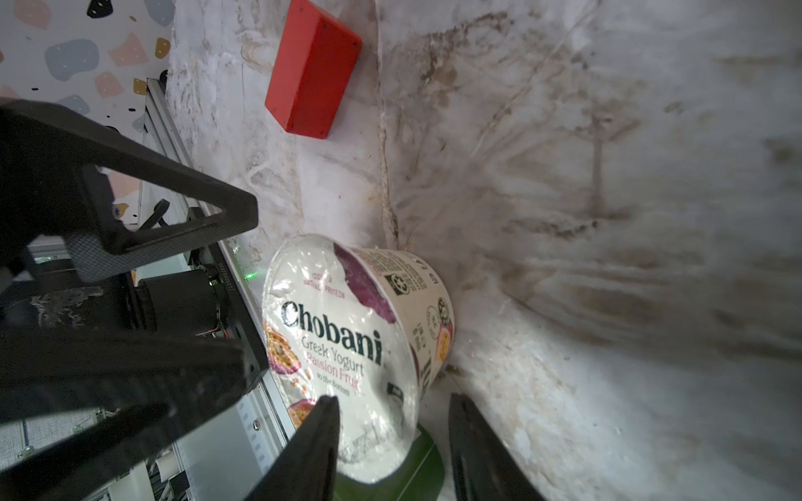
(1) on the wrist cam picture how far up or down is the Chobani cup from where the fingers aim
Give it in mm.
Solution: up: 22 millimetres
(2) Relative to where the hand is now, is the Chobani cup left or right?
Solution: left
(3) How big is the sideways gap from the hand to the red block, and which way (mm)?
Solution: left: 40 millimetres
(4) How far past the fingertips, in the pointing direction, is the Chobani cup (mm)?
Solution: 19 millimetres
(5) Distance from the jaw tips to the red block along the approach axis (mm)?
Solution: 106 millimetres
